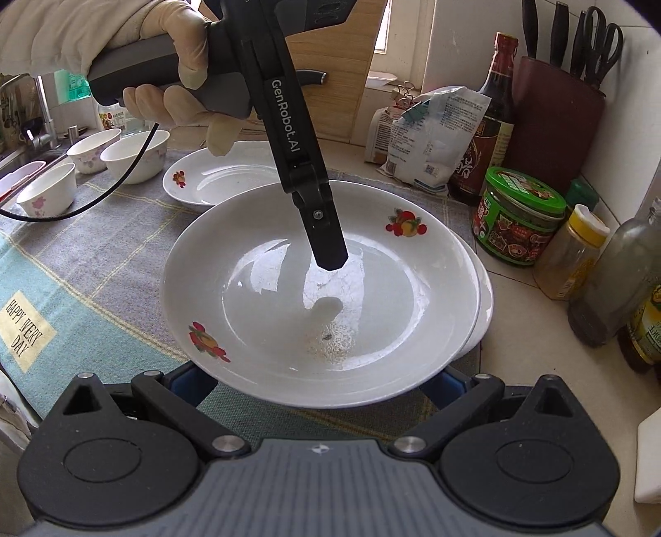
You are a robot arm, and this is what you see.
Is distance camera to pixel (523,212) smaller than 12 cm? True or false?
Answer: False.
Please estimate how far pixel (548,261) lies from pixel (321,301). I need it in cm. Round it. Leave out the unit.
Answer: 27
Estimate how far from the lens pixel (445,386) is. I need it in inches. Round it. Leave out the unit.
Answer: 4
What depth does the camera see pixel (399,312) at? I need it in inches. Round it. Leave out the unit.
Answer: 6
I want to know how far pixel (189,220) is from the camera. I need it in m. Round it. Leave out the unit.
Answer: 0.31
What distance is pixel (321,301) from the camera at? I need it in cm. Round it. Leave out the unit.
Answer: 16
